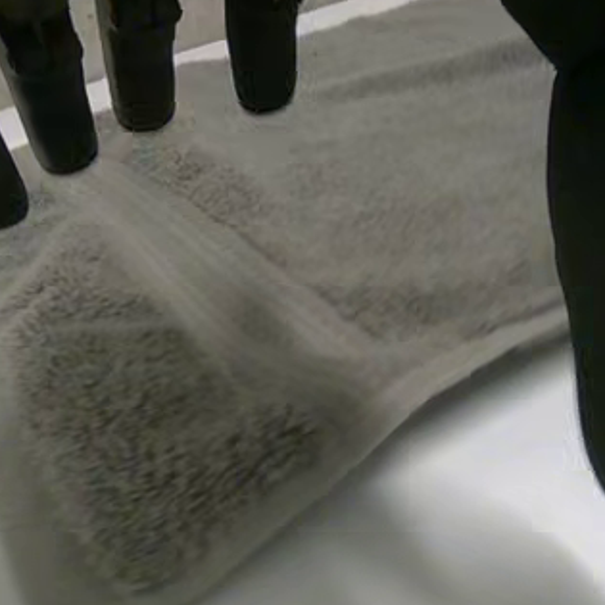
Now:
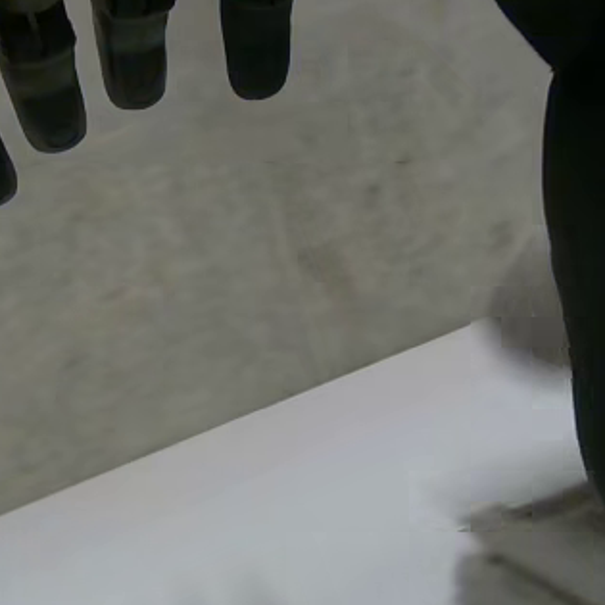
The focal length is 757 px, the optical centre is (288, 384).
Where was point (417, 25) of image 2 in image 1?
out of view
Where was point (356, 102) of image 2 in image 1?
out of view
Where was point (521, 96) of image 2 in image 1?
out of view
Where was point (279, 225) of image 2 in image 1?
out of view
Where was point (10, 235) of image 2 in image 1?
out of view
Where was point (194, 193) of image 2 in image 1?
out of view
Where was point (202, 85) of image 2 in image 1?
out of view
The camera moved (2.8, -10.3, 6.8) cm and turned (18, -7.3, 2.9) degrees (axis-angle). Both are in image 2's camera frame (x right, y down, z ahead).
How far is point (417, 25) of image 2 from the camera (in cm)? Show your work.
Same point in image 1: out of view, so can't triangulate
Estimated depth ≈ 68.1 cm
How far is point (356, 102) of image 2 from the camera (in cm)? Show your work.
Same point in image 1: out of view, so can't triangulate
Estimated depth ≈ 67.7 cm
